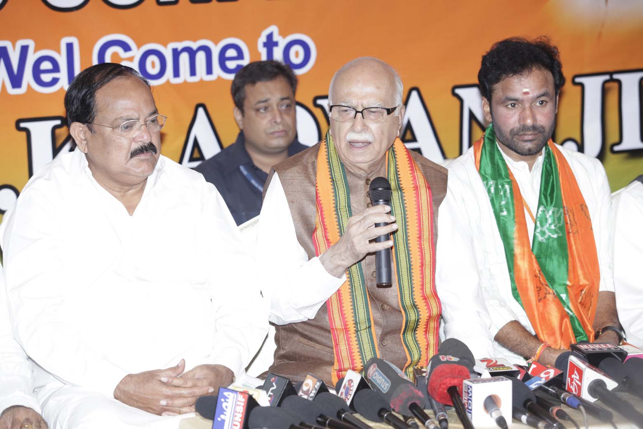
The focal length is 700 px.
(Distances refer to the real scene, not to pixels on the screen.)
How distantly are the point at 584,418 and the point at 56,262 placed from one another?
7.18 ft

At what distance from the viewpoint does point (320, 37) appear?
5.04 meters

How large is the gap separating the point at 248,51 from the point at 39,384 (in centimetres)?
283

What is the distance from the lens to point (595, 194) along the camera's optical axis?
392 centimetres

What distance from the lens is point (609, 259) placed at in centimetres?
379

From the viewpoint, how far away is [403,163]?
3488mm

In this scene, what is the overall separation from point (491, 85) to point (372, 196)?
133 cm

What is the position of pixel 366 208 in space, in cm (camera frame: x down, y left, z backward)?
(-3, -21, -324)

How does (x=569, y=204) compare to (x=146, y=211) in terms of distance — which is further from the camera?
(x=569, y=204)

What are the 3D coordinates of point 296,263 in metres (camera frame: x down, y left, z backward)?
(0.23, 0.12, -3.32)

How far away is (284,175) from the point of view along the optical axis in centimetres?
340

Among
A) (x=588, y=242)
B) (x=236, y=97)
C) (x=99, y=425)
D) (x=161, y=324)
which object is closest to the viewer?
(x=99, y=425)

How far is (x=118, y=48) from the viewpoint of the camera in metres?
4.84

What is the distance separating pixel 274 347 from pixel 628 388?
6.30 ft

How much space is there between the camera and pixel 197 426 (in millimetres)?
2408

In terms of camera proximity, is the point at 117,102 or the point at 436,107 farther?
the point at 436,107

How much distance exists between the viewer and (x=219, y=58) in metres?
5.00

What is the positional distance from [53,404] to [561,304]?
2.52 m

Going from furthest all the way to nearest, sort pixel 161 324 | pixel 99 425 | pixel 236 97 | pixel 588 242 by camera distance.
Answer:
pixel 236 97, pixel 588 242, pixel 161 324, pixel 99 425

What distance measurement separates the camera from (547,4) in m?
5.18

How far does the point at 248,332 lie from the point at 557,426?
4.97ft

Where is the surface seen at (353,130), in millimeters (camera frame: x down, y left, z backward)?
(-391, -148, -3270)
